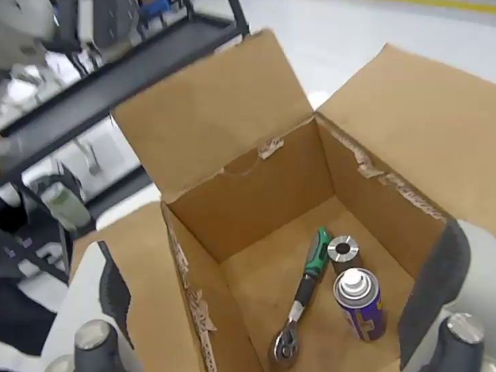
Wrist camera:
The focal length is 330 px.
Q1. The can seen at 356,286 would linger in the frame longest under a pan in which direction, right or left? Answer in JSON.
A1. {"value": "right"}

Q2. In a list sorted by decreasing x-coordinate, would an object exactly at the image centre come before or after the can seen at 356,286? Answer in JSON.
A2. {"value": "after"}

